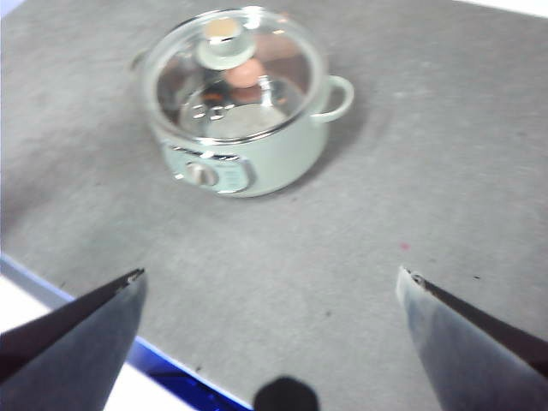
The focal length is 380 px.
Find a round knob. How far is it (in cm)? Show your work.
Location: (202, 175)
Opposite edges: (188, 174), (216, 174)
Size in pixels = 216 - 188 = 28 px
True size ≈ 3.4 cm
Distance from the camera = focal length * true size / size in pixels = 380 * 3.4 / 28 = 46.1 cm
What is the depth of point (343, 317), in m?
0.46
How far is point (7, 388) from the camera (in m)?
0.07
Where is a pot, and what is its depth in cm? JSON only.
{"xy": [236, 86], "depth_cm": 56.8}
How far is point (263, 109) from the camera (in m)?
0.60
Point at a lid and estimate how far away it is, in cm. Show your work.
Location: (241, 57)
Opposite edges: (143, 88), (324, 63)
Size in pixels = sqrt((324 - 143)^2 + (88 - 63)^2) = 183 px
True size ≈ 23.0 cm
Distance from the camera = focal length * true size / size in pixels = 380 * 23.0 / 183 = 47.8 cm
